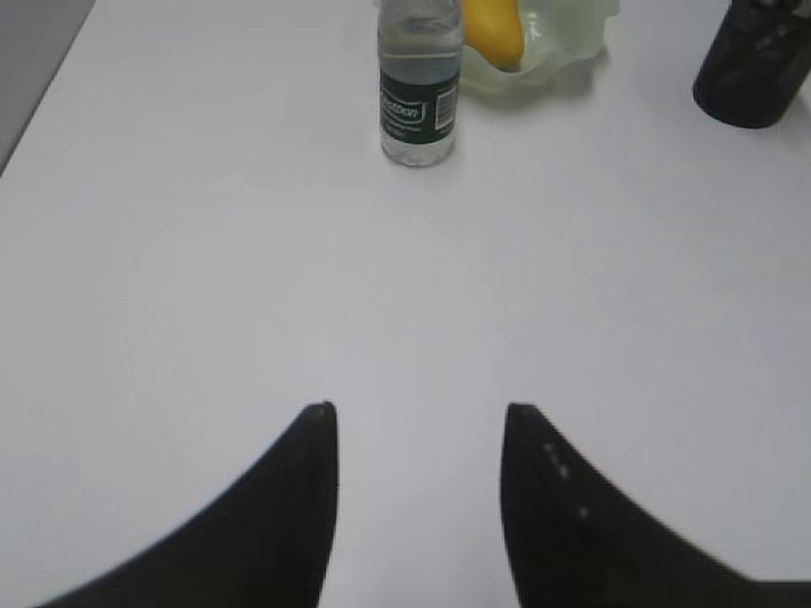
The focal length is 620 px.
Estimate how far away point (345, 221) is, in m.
0.454
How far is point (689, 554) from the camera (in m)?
0.072
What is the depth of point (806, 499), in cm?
34.3
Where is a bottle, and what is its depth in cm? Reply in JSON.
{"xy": [421, 34], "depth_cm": 40.8}
